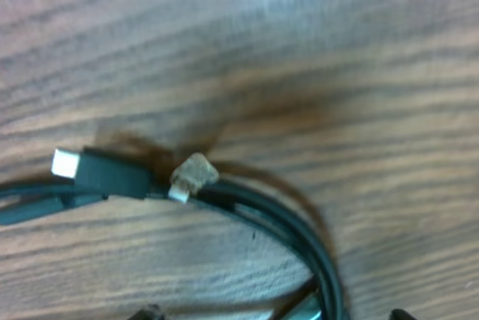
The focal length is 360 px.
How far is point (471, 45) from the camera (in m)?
0.116
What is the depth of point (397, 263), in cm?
14.2
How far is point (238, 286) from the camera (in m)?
0.142
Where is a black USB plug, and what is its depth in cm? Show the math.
Position in the image: (112, 175)
Edge pixels: (52, 159), (150, 187)
Size in pixels = sqrt((150 - 52)**2 + (187 - 159)**2) = 102 px
Real size ~ 3.5 cm
Depth = focal length * real size / size in pixels = 360 * 3.5 / 102 = 12.4 cm
